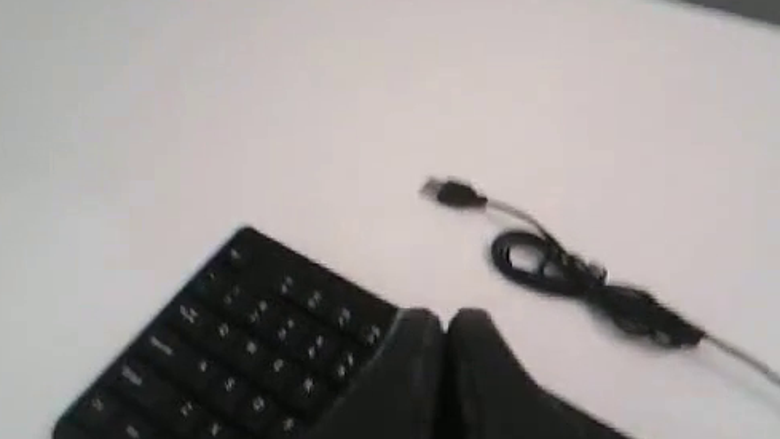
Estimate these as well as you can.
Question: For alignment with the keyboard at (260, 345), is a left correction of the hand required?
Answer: yep

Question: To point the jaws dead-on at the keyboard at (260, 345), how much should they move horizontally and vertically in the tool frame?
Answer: 8.4 cm left, 13.4 cm down

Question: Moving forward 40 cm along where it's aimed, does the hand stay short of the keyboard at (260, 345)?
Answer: nope

